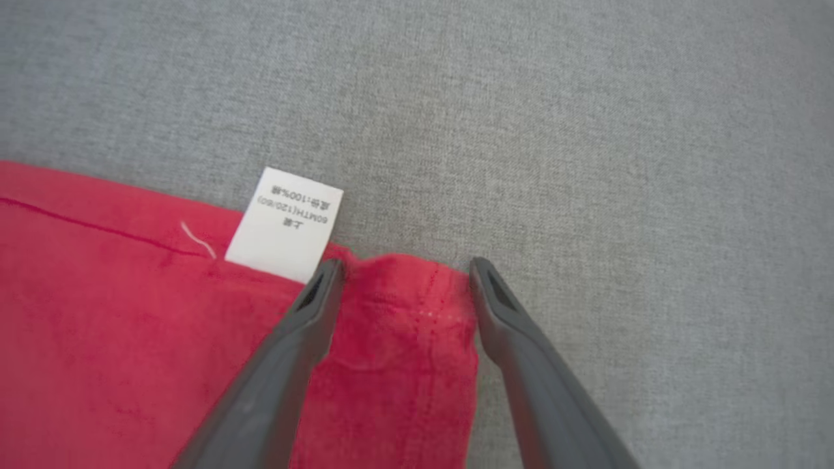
The width across the white care label at (285, 224) works out to 1.1 inches.
